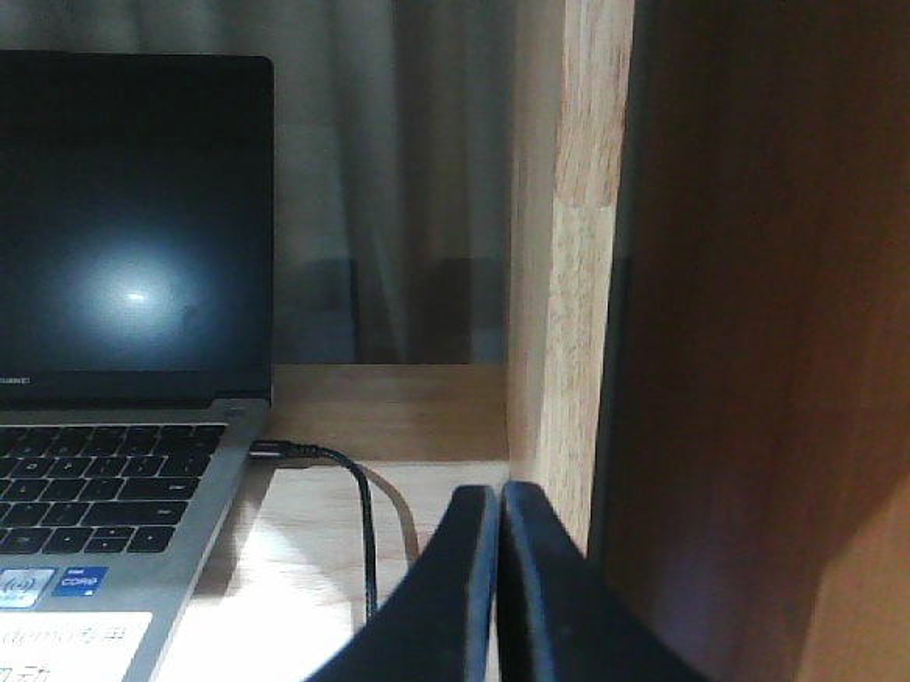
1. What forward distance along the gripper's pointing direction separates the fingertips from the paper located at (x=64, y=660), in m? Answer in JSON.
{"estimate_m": 0.147}
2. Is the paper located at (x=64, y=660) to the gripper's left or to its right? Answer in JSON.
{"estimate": "left"}
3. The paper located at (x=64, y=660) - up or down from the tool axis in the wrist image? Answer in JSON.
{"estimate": "down"}
